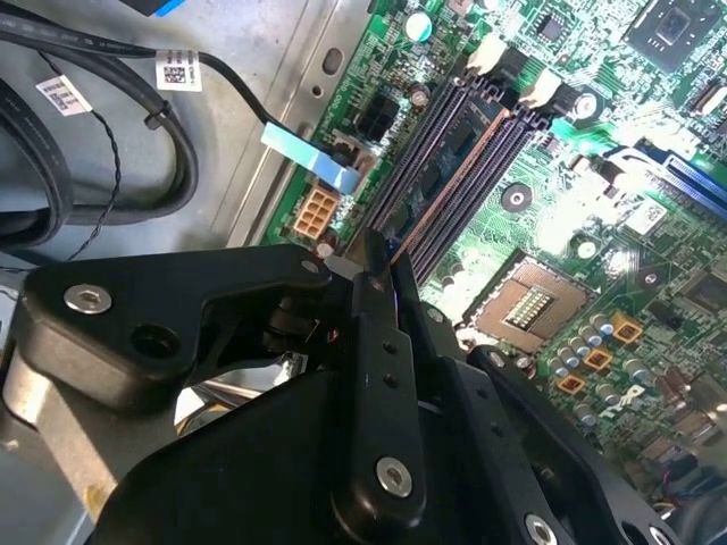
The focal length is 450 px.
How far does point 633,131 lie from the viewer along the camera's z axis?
0.531ft

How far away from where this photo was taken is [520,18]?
0.471 ft

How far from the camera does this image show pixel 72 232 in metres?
0.19

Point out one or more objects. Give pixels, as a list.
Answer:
- ram (392,252)

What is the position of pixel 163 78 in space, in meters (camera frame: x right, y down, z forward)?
(-0.063, -0.061, 0.140)

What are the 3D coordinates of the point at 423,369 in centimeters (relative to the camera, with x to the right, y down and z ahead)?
(1.4, 2.2, 10.3)

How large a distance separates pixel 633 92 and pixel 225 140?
0.15 meters

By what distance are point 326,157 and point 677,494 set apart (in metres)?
0.23

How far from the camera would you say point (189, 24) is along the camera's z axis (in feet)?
0.52

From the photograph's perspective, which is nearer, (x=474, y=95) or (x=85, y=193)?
(x=474, y=95)

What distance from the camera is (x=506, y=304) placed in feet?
0.65

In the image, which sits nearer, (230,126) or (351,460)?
(351,460)

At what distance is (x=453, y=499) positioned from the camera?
0.07 metres

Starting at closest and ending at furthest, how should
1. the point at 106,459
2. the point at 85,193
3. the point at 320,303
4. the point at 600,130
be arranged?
the point at 106,459
the point at 320,303
the point at 600,130
the point at 85,193

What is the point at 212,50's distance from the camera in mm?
162

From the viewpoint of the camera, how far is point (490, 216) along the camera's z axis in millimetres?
179

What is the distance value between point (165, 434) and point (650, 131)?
0.594 feet

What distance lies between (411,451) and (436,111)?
0.386ft
